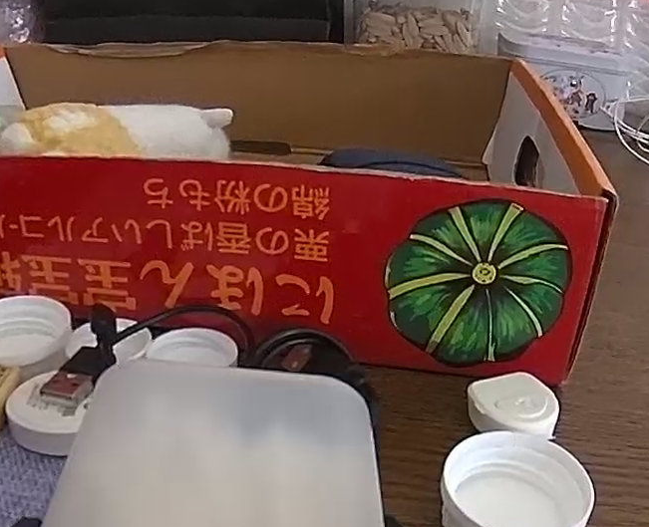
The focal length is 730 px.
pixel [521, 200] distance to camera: 21.6cm
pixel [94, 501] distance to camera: 11.0cm
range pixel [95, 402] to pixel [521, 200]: 13.9cm
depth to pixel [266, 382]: 14.4cm
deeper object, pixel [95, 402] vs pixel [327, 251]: Pixel [327, 251]
